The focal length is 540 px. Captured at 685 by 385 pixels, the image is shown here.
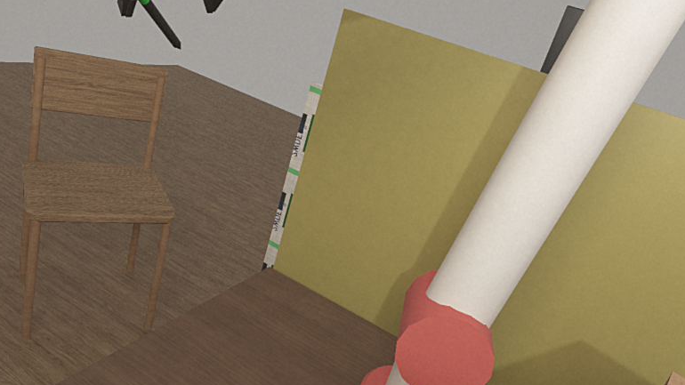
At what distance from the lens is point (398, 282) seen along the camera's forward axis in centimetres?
79.2

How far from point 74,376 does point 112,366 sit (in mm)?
38

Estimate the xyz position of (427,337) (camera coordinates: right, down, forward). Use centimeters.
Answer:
(8.2, 13.9, 51.5)

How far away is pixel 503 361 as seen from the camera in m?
0.742

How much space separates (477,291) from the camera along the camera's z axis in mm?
508

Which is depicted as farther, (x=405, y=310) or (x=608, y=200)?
(x=608, y=200)

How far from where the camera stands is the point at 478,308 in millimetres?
513

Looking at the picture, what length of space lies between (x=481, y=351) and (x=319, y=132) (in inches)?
16.33

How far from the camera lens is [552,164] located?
46.0cm

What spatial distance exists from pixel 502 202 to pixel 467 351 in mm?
148

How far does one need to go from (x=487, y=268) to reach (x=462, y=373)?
4.30 inches

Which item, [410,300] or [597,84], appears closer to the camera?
[597,84]

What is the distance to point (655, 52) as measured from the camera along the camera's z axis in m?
0.426

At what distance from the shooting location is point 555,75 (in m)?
0.459

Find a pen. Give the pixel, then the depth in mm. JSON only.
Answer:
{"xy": [157, 17], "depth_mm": 525}

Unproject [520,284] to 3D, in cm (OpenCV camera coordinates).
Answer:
(23.7, 12.3, 71.0)

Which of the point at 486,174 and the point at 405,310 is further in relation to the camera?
the point at 486,174

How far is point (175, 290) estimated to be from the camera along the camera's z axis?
7.183ft
